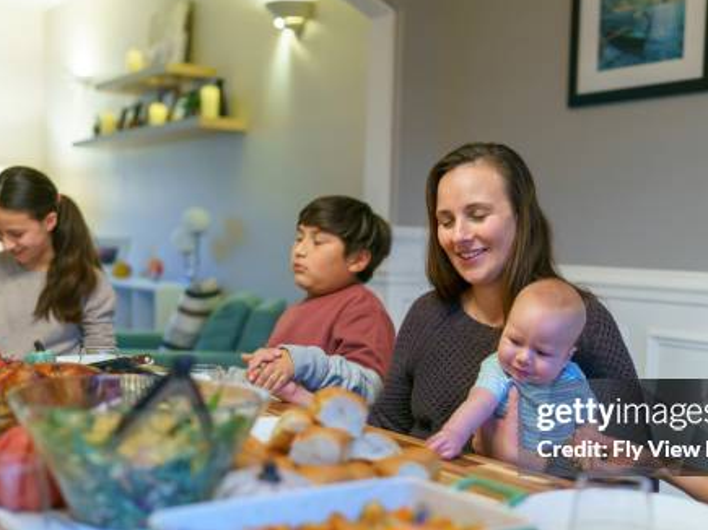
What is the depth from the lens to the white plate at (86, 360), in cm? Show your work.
Edges: (55, 361), (117, 358)
True span across the view ≈ 12.8 cm
Span in the image = √((117 - 55)² + (361 - 358)²) = 62 px
Focal length ≈ 960 px
Depth = focal length · true span / span in the image = 960 · 12.8 / 62 = 198.2 cm
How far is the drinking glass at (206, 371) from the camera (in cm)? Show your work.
Edges: (191, 372), (224, 373)
True span across the view ≈ 5.7 cm
Span in the image = √((224 - 191)² + (373 - 372)²) = 33 px
Depth = focal length · true span / span in the image = 960 · 5.7 / 33 = 165.8 cm
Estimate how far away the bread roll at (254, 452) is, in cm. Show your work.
Edges: (234, 460), (274, 460)
True span across the view ≈ 4.6 cm
Span in the image = 274 - 234 = 40 px
Depth = focal length · true span / span in the image = 960 · 4.6 / 40 = 110.4 cm
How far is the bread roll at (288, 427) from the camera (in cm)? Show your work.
Edges: (307, 410), (269, 448)
True span across the view ≈ 6.7 cm
Span in the image = √((307 - 269)² + (448 - 410)²) = 54 px
Depth = focal length · true span / span in the image = 960 · 6.7 / 54 = 119.1 cm
